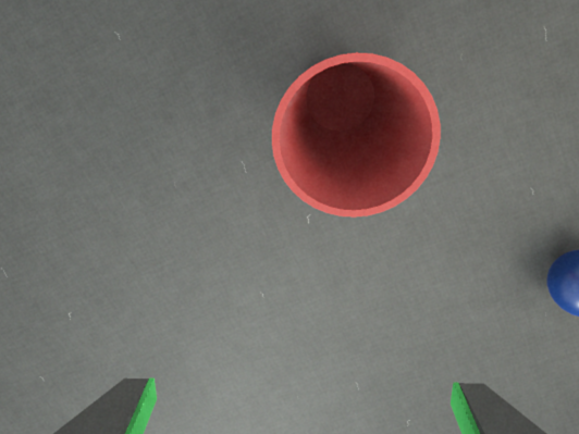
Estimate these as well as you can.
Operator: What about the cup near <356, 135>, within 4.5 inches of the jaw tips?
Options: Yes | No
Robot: No
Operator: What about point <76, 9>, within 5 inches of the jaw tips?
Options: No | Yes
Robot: No
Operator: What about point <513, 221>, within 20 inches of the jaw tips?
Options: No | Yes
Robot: Yes
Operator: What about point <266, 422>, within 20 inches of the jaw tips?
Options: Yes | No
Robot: Yes
